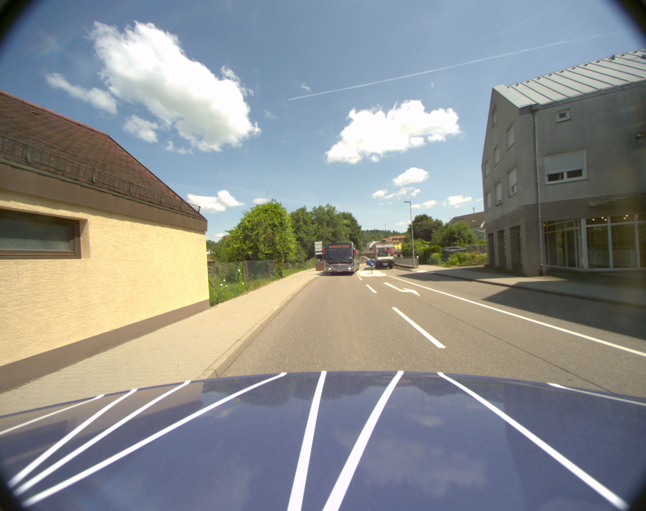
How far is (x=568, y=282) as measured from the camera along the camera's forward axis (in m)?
10.0

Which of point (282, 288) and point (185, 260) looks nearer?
point (185, 260)

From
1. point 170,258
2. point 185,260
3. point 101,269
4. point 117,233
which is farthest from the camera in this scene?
point 185,260

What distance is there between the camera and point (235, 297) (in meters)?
9.23

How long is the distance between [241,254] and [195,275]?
10153 mm

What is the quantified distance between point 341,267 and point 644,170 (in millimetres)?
17196

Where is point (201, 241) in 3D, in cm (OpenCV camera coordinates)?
(-348, -46, 642)

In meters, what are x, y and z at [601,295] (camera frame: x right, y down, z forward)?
(9.21, 1.23, 7.53)

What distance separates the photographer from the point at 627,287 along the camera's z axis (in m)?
8.33

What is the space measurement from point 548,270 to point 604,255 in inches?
93.7

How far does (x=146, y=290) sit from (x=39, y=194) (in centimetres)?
216

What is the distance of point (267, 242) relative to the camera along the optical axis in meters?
15.9

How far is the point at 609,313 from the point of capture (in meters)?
6.04

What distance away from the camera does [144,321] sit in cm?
441

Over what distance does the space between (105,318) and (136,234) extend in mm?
1582

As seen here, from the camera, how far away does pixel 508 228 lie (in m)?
14.4

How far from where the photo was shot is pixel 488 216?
18513 mm

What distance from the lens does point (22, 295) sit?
2.74 meters

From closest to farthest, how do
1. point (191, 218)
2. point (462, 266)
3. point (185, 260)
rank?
point (185, 260) → point (191, 218) → point (462, 266)

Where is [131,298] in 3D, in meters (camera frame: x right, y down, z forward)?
(-3.55, 0.74, 4.17)

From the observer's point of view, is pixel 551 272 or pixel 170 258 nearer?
pixel 170 258

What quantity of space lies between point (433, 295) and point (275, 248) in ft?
35.4

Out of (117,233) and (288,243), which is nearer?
(117,233)
